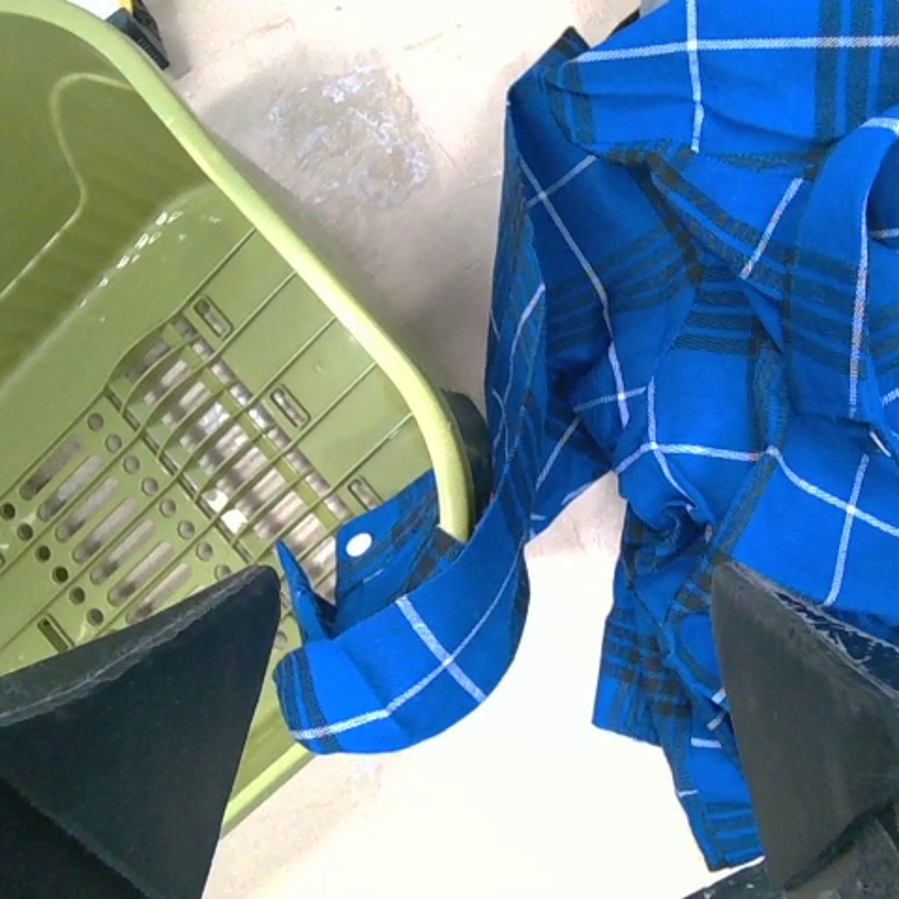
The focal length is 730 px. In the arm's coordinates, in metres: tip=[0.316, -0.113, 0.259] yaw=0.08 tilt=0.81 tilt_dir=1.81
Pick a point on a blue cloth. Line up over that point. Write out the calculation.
Blue cloth: pixel (783, 263)
Spot straight below the gripper: (585, 490)
Gap right in the picture ≈ 0.083 m
Gap up in the picture ≈ 0.097 m
Picture right, in the arm's axes = (cos(yaw), sin(yaw)) = (cos(0.08), sin(0.08)) = (0.997, 0.080)
Picture up, in the arm's axes = (-sin(yaw), cos(yaw)) = (-0.080, 0.997)
Move = gap right × picture right + gap up × picture up = 0.083 × (0.997, 0.080) + 0.097 × (-0.080, 0.997) = (0.075, 0.103) m
Target = tip + move = (0.316, -0.113) + (0.075, 0.103) = (0.391, -0.010) m
Distance to move = √(0.075² + 0.103²) = 0.127 m
Lined up before the move (within 0.02 m)? 0.127 ≥ 0.02, so no
